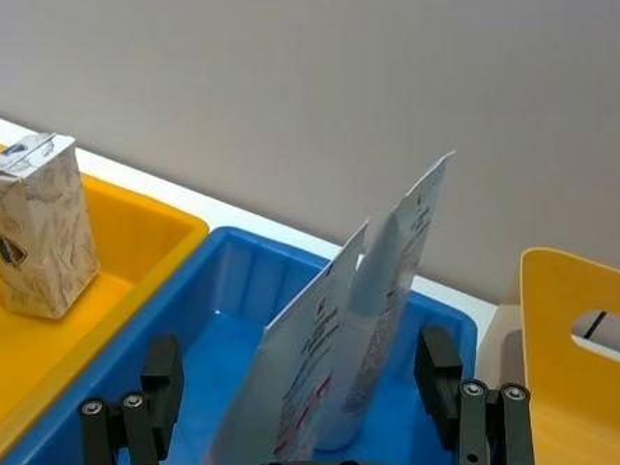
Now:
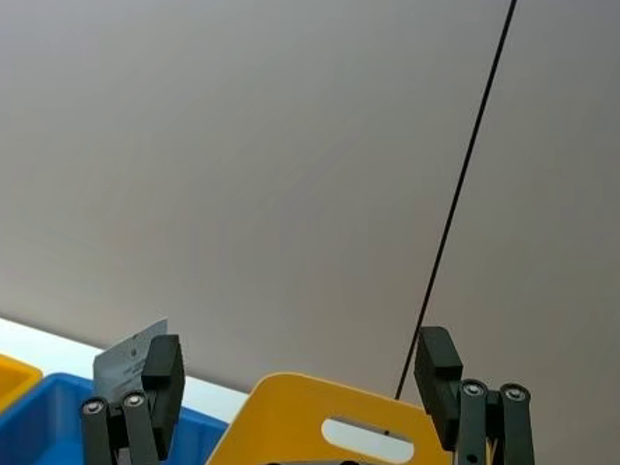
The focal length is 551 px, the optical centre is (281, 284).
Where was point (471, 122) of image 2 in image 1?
out of view
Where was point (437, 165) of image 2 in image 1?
out of view
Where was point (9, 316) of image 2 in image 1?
[116, 156]
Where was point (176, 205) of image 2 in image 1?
[377, 7]
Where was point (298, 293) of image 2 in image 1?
[529, 147]
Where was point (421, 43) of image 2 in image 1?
out of view
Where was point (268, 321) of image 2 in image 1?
[474, 183]
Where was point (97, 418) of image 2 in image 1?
on the gripper
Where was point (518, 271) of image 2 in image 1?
out of view
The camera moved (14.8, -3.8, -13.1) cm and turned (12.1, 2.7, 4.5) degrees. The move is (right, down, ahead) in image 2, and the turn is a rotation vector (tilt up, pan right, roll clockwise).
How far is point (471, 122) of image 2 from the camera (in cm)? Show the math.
Match in image 1: out of view, so can't triangulate
Estimated depth: about 47.0 cm
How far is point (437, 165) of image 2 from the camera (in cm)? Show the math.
Match in image 1: out of view, so can't triangulate
Estimated depth: about 49.1 cm
